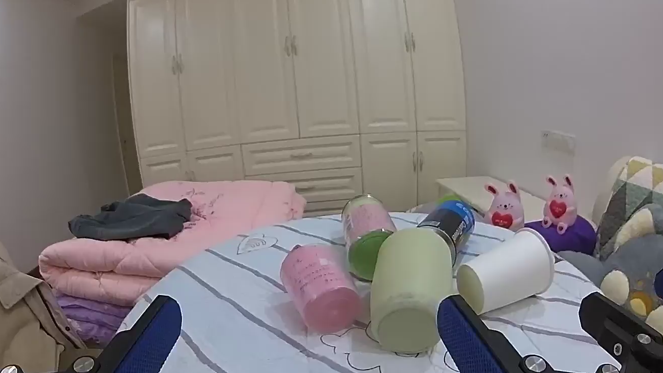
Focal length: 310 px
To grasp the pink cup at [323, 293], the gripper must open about 5.5 cm.
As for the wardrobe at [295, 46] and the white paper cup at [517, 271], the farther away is the wardrobe.
